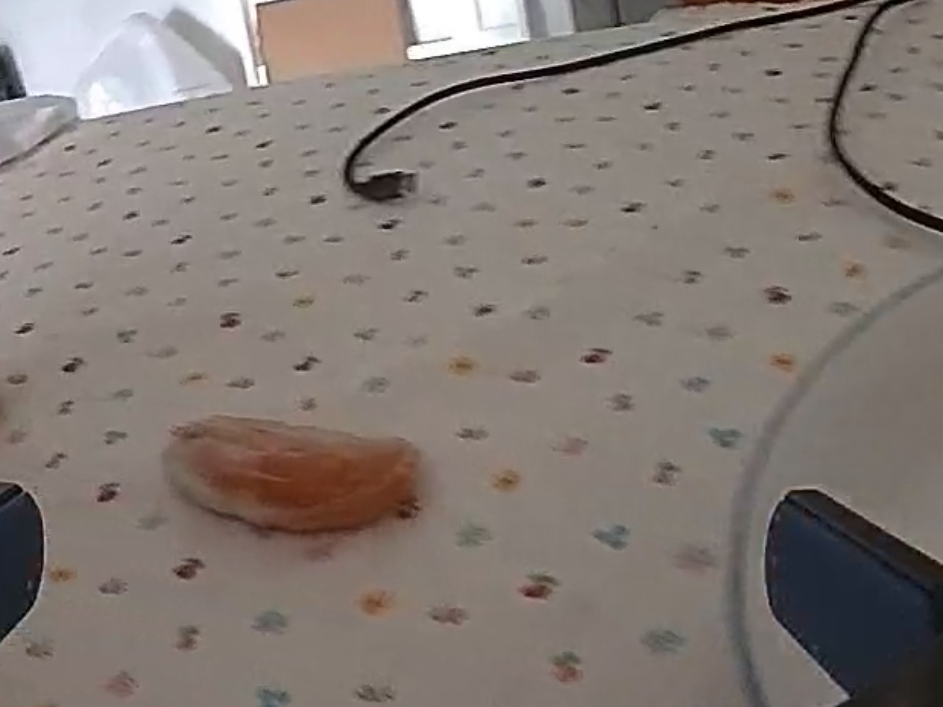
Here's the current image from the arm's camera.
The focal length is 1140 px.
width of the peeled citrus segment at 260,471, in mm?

It's about 27 millimeters across.

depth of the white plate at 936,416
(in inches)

Around 8.7 inches.

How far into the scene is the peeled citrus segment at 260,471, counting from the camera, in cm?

Estimated at 27.4 centimeters.

